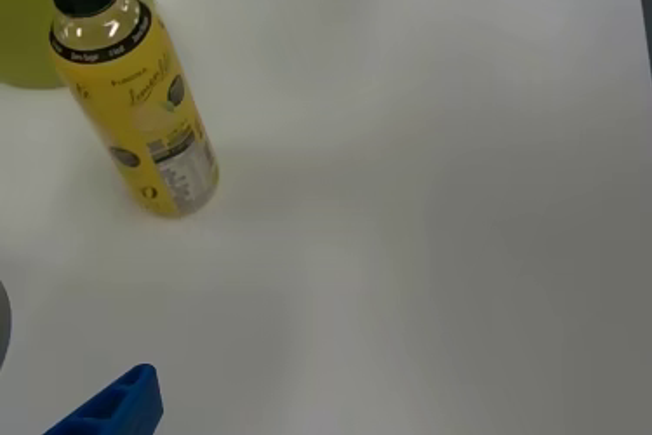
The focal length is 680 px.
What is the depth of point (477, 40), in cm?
59.7
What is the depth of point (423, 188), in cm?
51.4
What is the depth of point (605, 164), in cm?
53.3
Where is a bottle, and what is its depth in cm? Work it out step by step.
Location: (122, 66)
Edges: (82, 105), (173, 50)
Apparent size = sqrt((173 - 82)**2 + (105 - 50)**2) = 106 px
Actual size ~ 5.9 cm
Depth = focal length * actual size / apparent size = 680 * 5.9 / 106 = 37.8 cm
